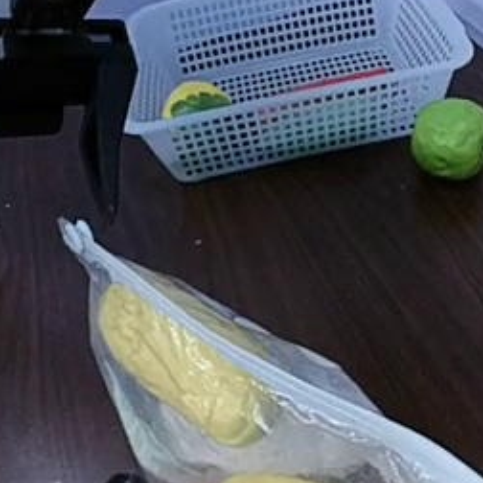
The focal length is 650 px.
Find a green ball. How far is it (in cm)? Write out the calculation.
Pixel: (449, 142)
Endpoints: (444, 176), (457, 99)
Apparent size = √((457 - 444)² + (176 - 99)²) = 78 px
Actual size ≈ 7.2 cm
Distance = focal length · actual size / apparent size = 650 · 7.2 / 78 = 60.0 cm
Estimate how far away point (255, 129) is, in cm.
61.1
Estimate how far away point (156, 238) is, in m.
0.602
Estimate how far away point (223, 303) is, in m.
0.535
